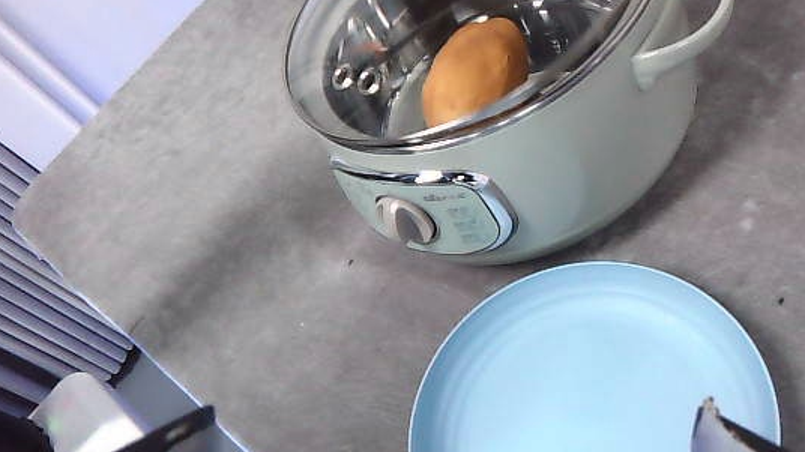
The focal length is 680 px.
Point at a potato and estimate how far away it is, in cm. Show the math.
Position in the image: (479, 63)
Edges: (423, 91), (525, 40)
Apparent size = √((525 − 423)² + (91 − 40)²) = 114 px
Physical size ≈ 7.6 cm
Depth = focal length × physical size / apparent size = 680 × 7.6 / 114 = 45.3 cm
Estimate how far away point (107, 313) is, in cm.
61.4
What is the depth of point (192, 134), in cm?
70.7
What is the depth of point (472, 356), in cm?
42.7
